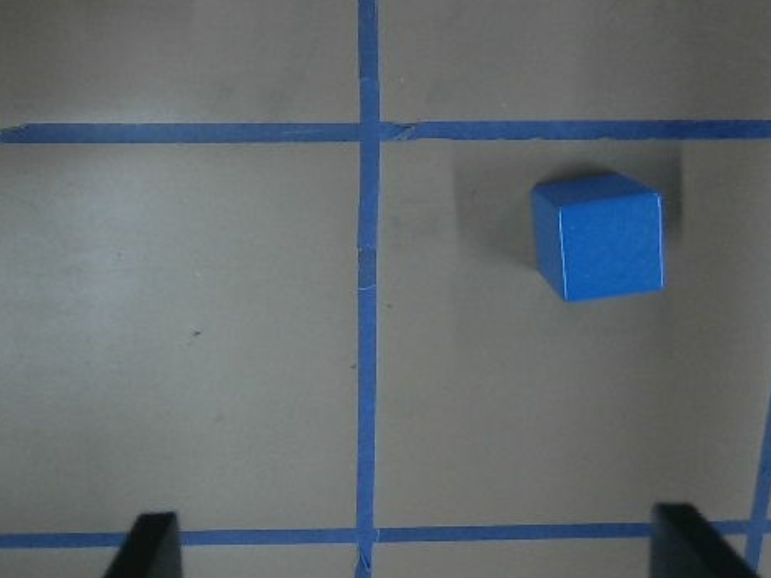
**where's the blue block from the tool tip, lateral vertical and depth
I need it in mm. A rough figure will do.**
It needs 103 mm right, 45 mm up and 209 mm forward.

